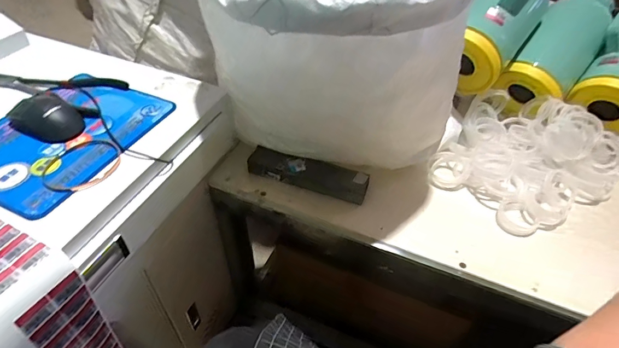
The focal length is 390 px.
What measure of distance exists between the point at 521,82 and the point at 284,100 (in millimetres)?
540

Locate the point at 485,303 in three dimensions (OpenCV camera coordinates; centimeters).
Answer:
(25.1, 18.6, 56.4)

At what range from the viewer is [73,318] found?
43.7cm

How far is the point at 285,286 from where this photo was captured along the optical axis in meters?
0.922

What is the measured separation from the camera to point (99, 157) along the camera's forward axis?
1.663 ft

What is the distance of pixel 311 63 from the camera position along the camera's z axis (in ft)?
1.445

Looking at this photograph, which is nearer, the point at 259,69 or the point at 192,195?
the point at 259,69

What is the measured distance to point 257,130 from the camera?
62.9 centimetres

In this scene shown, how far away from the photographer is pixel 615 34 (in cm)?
80.7

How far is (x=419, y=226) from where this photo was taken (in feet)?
2.000

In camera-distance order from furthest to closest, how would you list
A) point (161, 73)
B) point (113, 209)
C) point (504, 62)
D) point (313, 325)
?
point (313, 325)
point (504, 62)
point (161, 73)
point (113, 209)

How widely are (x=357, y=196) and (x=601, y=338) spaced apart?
352 millimetres

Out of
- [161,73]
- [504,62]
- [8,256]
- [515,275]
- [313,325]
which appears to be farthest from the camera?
[313,325]

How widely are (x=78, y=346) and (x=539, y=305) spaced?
0.579 meters

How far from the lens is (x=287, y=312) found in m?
0.911

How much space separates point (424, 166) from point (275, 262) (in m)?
0.408

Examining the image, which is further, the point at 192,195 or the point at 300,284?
the point at 300,284

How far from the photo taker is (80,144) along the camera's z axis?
0.526m

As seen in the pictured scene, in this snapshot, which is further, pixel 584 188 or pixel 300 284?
pixel 300 284

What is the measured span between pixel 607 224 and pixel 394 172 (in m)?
0.351

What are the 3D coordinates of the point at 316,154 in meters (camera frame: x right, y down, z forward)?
(0.011, -0.031, 0.623)

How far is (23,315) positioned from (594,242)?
0.756 m

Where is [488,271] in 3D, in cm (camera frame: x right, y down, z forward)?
(25.7, 14.0, 56.7)
